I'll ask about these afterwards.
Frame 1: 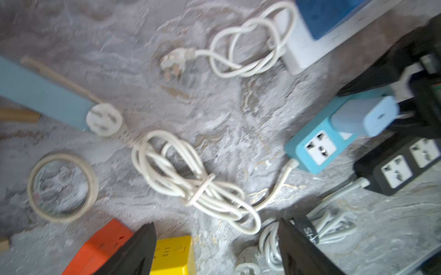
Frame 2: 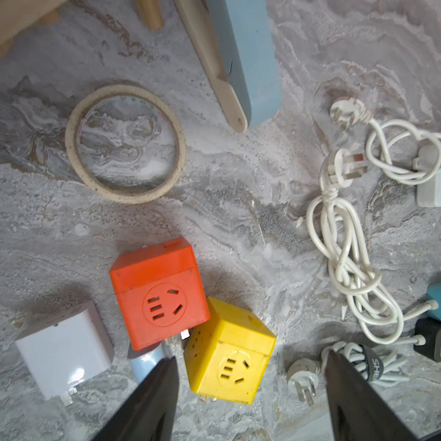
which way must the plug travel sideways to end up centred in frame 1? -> Right.
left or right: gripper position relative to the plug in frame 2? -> Left.
